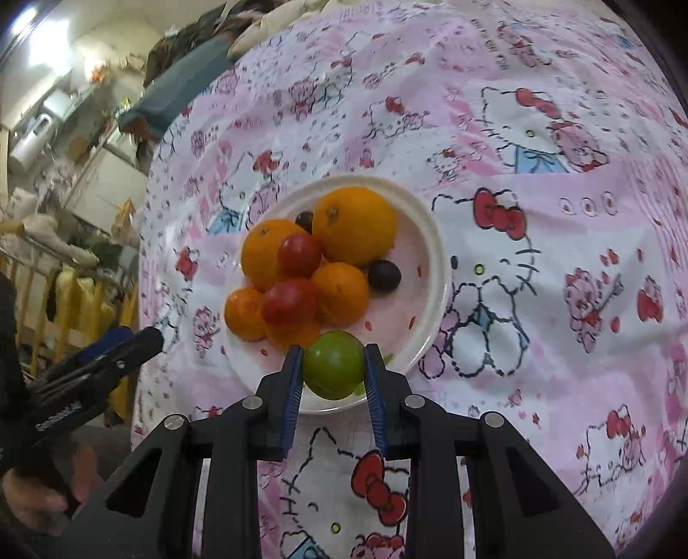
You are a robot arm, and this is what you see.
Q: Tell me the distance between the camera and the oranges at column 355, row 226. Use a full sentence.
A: The oranges at column 355, row 226 are at a depth of 17.2 cm.
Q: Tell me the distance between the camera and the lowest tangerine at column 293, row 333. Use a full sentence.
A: The lowest tangerine at column 293, row 333 is at a depth of 17.8 cm.
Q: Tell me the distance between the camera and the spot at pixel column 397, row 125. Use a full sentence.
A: The spot at pixel column 397, row 125 is at a depth of 23.4 cm.
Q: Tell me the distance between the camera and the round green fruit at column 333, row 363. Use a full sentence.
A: The round green fruit at column 333, row 363 is at a depth of 11.0 cm.
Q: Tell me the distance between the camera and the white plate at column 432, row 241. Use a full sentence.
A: The white plate at column 432, row 241 is at a depth of 16.9 cm.
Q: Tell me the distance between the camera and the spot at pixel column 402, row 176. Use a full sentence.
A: The spot at pixel column 402, row 176 is at a depth of 21.3 cm.
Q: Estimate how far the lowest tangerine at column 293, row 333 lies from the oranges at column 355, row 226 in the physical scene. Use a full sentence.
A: distance from the oranges at column 355, row 226 to the lowest tangerine at column 293, row 333 is roughly 8.4 cm
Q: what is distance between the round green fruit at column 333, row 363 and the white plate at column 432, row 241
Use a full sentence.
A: A string stretched from the round green fruit at column 333, row 363 to the white plate at column 432, row 241 would measure 10.9 cm.
